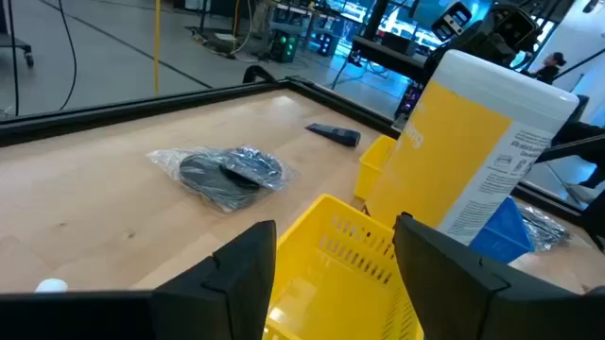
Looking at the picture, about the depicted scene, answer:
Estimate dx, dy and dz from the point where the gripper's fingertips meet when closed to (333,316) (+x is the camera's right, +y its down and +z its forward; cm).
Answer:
(1.3, 9.8, 14.0)

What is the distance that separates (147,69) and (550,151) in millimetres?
3206

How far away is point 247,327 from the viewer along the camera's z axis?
0.237 ft

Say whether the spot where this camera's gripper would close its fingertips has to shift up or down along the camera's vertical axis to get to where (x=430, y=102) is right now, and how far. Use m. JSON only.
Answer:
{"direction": "up", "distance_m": 0.079}

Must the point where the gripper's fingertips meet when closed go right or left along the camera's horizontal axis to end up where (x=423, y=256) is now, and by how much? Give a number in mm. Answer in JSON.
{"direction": "right", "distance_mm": 23}

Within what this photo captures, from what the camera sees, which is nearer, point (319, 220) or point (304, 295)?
point (304, 295)

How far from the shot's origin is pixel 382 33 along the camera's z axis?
1.22 metres

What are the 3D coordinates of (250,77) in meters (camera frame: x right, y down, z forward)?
(-0.132, -0.230, 0.735)

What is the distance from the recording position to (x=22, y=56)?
2.35 metres

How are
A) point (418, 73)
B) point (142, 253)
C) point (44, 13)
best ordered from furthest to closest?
point (44, 13) > point (418, 73) > point (142, 253)

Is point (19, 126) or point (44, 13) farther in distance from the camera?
point (44, 13)

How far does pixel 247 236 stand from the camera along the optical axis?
8.7cm

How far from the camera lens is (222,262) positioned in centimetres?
7.1

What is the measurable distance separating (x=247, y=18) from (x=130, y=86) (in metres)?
2.84

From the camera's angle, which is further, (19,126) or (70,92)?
(70,92)

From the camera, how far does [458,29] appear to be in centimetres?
48.9

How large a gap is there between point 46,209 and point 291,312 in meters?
0.22

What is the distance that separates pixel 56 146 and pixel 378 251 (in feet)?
1.14

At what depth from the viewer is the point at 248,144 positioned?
0.46 m

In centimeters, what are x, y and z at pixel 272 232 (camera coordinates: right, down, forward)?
(-1.0, 1.8, 9.3)

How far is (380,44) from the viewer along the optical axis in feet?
3.85

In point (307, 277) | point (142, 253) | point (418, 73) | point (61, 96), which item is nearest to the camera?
point (142, 253)

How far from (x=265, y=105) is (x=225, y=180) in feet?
1.06

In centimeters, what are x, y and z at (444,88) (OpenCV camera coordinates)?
(11.2, -6.8, 24.4)

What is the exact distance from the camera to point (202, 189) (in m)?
0.33

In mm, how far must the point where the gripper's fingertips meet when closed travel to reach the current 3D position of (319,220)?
179

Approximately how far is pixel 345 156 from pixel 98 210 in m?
0.38
